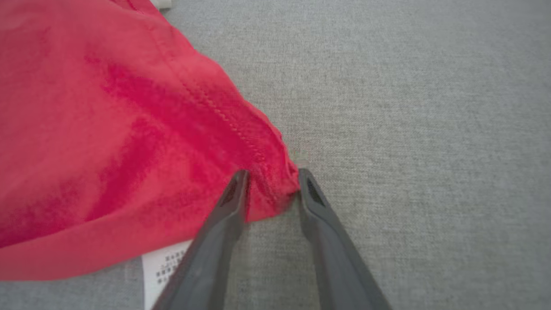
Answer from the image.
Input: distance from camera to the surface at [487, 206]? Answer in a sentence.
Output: From the lens, the surface at [487, 206] is about 8.9 cm away.
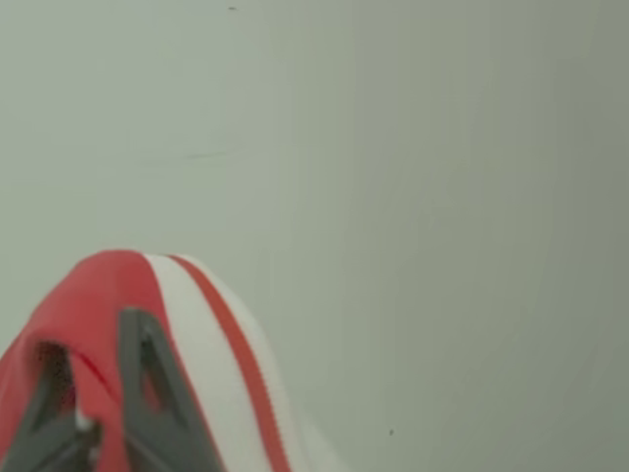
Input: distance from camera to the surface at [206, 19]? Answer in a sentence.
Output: From the lens, the surface at [206, 19] is about 52.2 cm away.
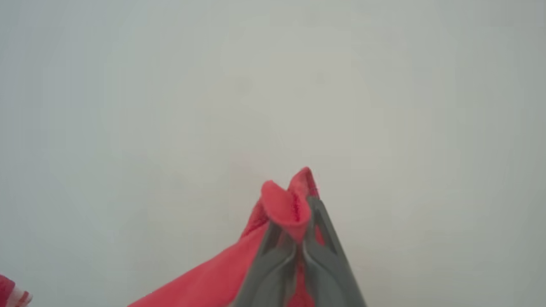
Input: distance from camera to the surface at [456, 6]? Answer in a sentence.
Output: From the lens, the surface at [456, 6] is about 30.6 cm away.
